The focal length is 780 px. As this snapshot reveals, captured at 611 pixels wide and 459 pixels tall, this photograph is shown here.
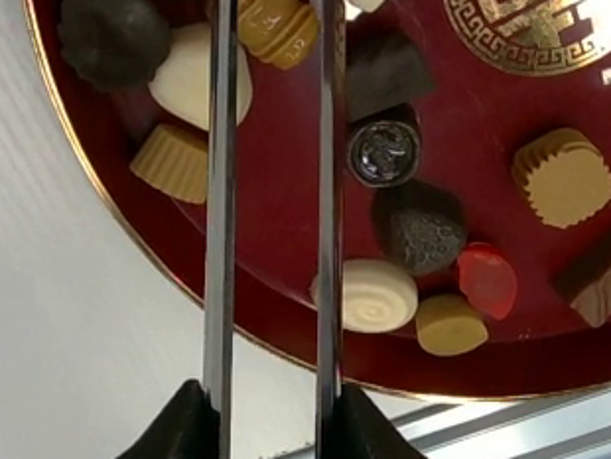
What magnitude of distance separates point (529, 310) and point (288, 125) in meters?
0.118

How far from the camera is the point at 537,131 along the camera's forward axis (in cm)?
26.2

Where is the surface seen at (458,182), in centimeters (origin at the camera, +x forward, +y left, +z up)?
(26.8, -5.2, 1.6)

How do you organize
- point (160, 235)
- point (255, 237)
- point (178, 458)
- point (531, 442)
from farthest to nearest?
point (531, 442), point (255, 237), point (160, 235), point (178, 458)

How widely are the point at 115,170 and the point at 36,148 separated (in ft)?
0.109

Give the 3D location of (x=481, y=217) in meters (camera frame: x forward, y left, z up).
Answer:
(0.273, -0.061, 0.004)

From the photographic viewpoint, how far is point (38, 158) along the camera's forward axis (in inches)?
9.99

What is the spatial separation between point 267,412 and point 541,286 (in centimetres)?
11.8

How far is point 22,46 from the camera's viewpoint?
0.237 meters

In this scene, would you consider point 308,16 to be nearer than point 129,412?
Yes

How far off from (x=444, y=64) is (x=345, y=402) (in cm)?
14.8

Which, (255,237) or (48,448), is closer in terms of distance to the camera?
(255,237)

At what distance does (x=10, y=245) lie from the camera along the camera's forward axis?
10.50 inches

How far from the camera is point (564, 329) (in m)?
0.299

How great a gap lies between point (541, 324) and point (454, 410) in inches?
2.12

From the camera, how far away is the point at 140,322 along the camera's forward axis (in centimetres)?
28.6

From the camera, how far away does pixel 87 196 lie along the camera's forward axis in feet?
0.858

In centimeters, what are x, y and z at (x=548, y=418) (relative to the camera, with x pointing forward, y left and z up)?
(32.7, -10.4, -8.1)

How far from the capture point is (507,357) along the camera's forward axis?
295 mm

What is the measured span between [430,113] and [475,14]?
0.106ft

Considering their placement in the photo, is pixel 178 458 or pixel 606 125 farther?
pixel 606 125

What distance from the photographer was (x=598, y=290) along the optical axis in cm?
27.6

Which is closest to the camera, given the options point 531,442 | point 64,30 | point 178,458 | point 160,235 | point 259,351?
point 178,458
